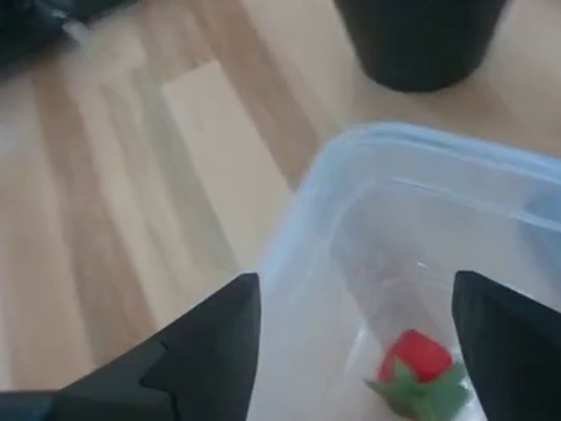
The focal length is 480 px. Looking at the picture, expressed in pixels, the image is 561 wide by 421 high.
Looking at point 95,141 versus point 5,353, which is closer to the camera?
point 5,353

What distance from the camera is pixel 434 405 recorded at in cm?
19.2

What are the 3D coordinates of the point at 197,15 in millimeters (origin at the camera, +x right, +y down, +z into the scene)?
(-62, -147, 367)

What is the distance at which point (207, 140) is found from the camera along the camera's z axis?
304 millimetres

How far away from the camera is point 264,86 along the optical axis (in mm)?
314

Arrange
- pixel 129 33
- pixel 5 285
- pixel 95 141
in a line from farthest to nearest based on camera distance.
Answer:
pixel 129 33 > pixel 95 141 > pixel 5 285

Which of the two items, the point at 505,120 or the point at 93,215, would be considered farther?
the point at 93,215

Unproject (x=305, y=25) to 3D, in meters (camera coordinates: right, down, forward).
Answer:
(0.018, -0.128, 0.333)

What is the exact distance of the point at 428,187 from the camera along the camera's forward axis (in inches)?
7.20

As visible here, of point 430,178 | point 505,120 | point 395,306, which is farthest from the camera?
point 505,120

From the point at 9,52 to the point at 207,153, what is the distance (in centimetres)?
19.0

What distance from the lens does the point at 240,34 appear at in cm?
34.5

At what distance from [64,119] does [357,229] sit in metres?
0.24

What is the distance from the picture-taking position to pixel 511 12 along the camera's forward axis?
0.29 metres

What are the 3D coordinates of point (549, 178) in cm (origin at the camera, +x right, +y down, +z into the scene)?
(8.7, -1.0, 14.9)

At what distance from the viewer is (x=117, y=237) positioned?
285 millimetres

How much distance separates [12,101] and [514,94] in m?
0.35

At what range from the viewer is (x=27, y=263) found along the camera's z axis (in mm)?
292

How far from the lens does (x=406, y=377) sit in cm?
19.8

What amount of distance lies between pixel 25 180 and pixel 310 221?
23.9 cm

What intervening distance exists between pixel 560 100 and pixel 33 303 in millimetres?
315

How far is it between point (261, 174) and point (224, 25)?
0.452 ft
